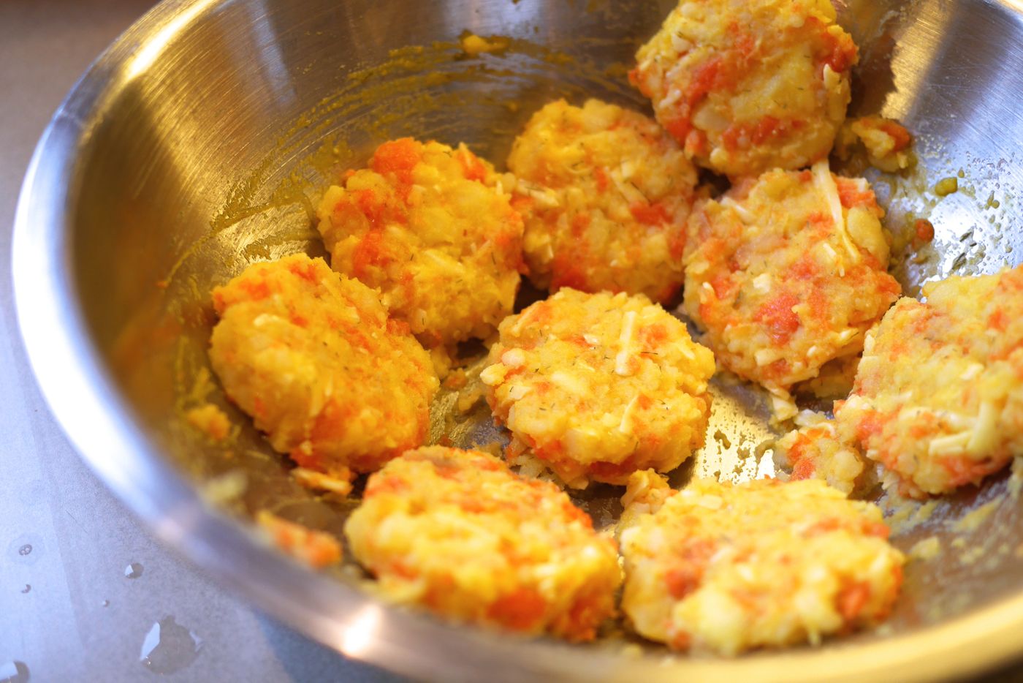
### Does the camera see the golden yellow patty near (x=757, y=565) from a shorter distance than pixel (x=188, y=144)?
yes

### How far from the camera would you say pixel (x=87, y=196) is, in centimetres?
28.4 cm or so.

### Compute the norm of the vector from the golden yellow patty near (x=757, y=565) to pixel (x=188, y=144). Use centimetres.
About 18.4 cm apart.

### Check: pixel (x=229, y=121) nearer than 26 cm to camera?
no

